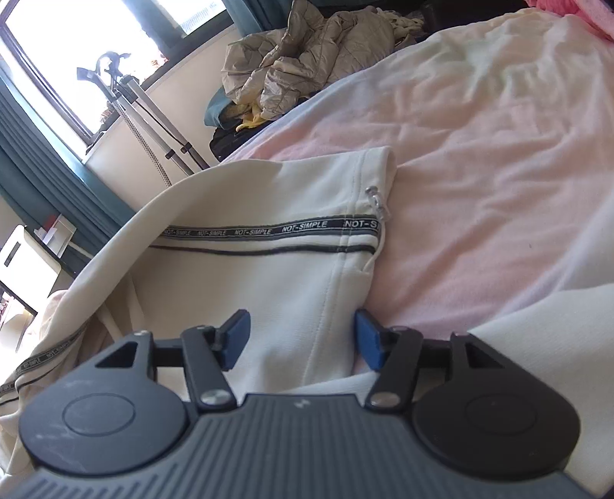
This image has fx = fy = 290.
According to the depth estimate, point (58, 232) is 1.254 metres from the camera.
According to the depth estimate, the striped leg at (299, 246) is 0.204 metres from the camera.
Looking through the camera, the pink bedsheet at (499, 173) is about 0.162 metres away.
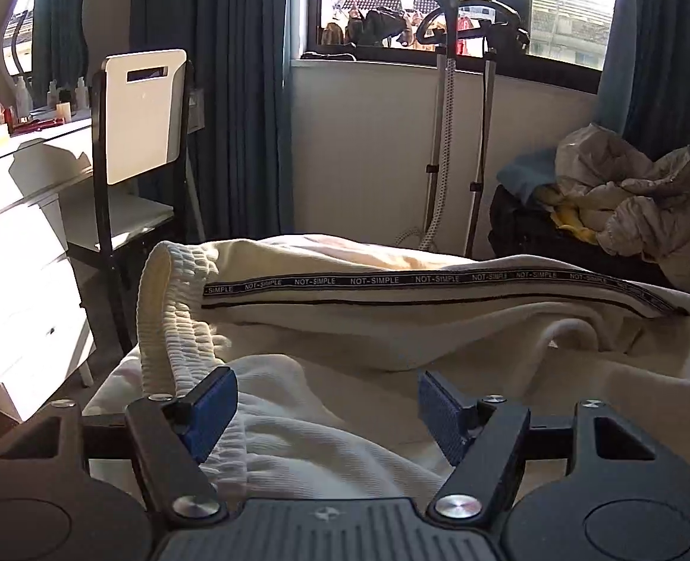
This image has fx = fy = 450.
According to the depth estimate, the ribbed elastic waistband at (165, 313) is 0.361 metres from the camera.
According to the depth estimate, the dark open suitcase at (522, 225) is 1.225 metres from the camera.
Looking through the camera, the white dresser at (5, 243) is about 0.787 metres away.
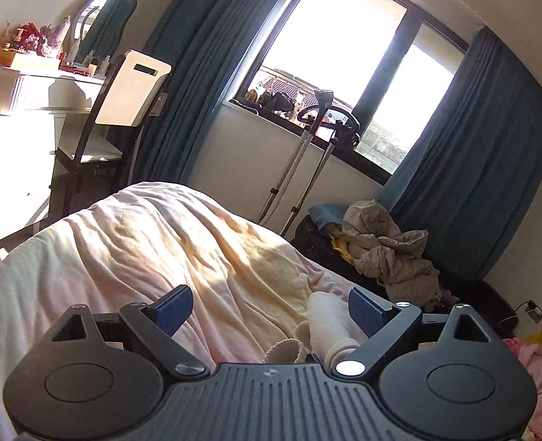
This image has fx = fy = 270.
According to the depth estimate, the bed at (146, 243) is 0.355 metres from the camera.
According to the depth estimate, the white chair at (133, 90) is 0.981 metres from the camera.
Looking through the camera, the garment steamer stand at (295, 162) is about 1.348 metres away.
